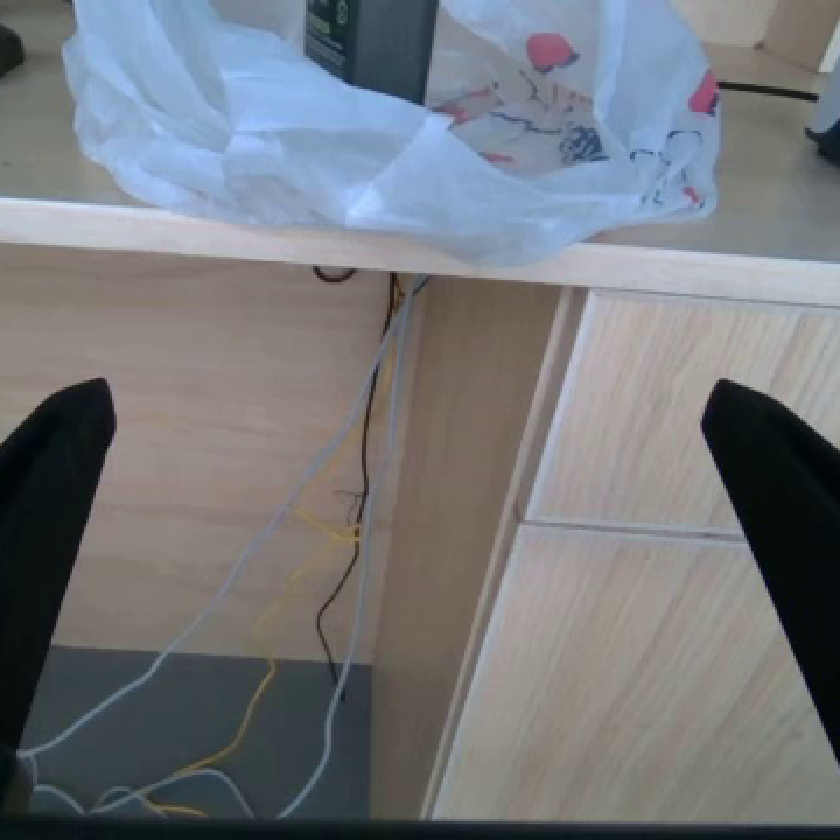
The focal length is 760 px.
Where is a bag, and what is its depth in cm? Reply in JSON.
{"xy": [542, 103], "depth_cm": 39.8}
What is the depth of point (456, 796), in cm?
56.5
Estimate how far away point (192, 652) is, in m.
1.202
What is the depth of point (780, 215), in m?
0.332
